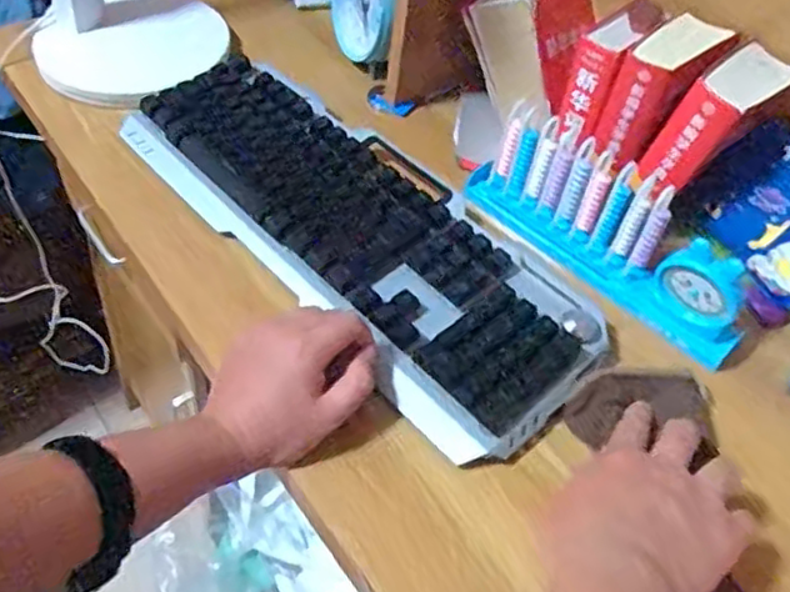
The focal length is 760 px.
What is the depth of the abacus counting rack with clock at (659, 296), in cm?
59.3
